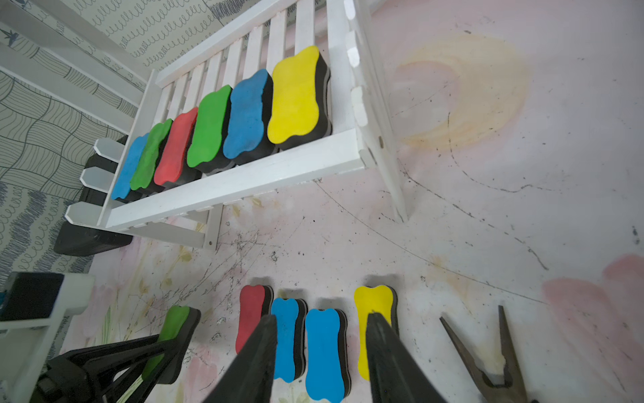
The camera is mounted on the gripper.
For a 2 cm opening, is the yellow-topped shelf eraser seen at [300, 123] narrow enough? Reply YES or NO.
NO
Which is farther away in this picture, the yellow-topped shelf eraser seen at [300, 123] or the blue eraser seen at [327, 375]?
The blue eraser.
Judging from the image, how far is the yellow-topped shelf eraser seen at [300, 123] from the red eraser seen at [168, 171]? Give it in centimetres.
I get 12.9 cm.
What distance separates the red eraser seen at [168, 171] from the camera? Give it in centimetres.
Its depth is about 19.1 cm.
